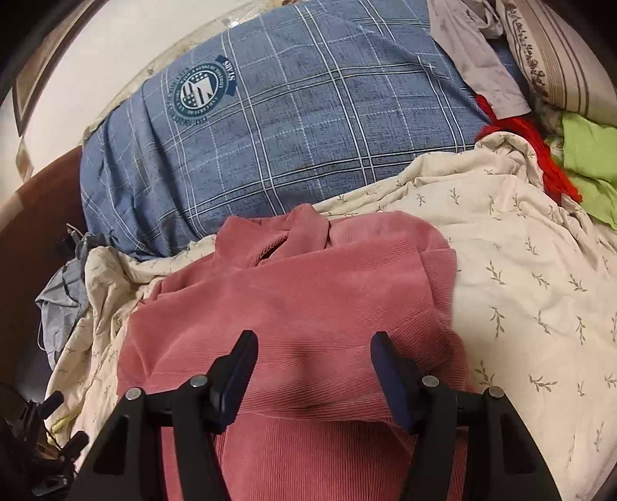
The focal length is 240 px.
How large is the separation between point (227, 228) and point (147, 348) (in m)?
0.204

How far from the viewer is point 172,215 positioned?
0.379 m

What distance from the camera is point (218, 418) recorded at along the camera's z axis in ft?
0.203

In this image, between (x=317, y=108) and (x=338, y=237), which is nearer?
(x=338, y=237)

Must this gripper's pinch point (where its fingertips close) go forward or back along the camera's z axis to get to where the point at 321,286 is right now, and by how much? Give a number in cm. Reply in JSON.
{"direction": "forward", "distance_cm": 5.6}

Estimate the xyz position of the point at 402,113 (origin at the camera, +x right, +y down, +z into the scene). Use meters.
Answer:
(0.137, -0.242, 0.283)

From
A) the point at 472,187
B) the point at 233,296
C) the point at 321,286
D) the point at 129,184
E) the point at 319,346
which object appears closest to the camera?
the point at 319,346

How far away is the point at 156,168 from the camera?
34.5 cm

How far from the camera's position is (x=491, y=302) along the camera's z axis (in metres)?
0.157

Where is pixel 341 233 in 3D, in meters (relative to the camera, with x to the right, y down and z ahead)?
(0.034, -0.044, 0.270)

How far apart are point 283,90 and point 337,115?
3.94 inches

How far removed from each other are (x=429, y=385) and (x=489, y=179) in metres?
0.304

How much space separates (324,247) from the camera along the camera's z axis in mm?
271

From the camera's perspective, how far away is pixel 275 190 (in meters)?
0.360

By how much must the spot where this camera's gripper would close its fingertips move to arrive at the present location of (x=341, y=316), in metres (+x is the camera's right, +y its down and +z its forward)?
(0.019, -0.006, 0.030)

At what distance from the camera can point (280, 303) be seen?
19.2cm

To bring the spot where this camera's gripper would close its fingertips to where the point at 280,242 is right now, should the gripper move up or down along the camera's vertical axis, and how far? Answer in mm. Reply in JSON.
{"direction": "up", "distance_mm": 73}

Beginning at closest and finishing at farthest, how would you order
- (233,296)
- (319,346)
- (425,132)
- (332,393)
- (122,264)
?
(332,393), (319,346), (233,296), (425,132), (122,264)

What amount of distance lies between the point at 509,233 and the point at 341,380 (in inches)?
9.78

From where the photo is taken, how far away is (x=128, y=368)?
0.193 metres

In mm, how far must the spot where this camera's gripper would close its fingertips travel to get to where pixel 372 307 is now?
46

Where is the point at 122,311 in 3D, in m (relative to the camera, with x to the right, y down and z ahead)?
(-0.393, 0.082, 0.369)

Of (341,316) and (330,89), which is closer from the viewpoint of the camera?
(341,316)

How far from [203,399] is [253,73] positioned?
44.4cm

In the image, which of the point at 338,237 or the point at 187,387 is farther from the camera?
the point at 338,237

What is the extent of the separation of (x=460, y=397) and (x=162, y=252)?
53.6 cm

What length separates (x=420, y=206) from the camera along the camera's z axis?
27.1cm
